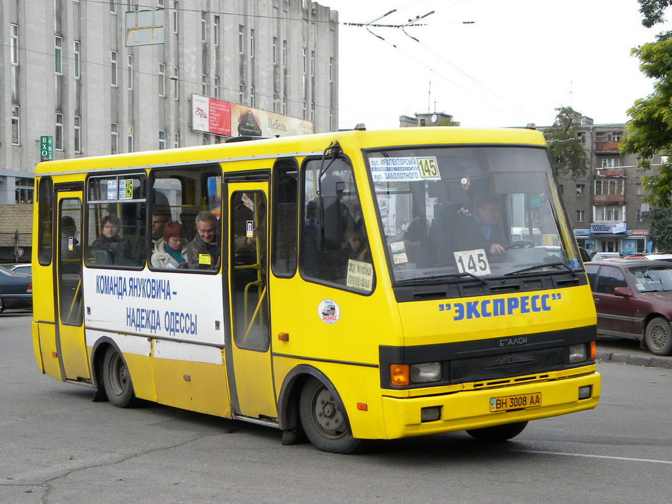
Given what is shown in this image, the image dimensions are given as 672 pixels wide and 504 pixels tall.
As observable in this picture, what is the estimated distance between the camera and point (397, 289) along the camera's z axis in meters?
6.88

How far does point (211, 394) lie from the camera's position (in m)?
8.98

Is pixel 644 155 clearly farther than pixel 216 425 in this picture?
Yes

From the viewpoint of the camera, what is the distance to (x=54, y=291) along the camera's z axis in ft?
38.0

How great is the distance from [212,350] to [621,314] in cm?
962

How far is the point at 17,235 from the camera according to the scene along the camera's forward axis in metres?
40.3

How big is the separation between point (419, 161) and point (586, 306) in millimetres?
1809

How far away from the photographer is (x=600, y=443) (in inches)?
322

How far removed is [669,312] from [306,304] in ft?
31.5

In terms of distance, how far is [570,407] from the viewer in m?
7.41

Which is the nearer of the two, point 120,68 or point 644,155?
point 644,155

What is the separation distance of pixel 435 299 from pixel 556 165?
74.0 meters

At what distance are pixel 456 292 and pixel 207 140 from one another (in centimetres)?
5553

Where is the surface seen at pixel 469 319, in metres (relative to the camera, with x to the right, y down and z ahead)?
(1.00, 0.51, 6.98)

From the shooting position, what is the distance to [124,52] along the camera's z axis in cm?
5144

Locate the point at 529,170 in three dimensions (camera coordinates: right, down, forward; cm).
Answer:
(161, -67, 779)

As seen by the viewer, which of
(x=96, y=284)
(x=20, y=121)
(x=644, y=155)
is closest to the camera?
(x=96, y=284)

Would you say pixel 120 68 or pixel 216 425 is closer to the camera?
pixel 216 425

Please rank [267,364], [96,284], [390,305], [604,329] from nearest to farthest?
[390,305] → [267,364] → [96,284] → [604,329]

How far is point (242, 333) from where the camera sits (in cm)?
851

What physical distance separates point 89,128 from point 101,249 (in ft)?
133

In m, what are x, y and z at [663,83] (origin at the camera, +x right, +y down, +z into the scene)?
(6.65, -3.42, 19.03)

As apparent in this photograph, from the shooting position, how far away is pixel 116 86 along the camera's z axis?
5141 centimetres
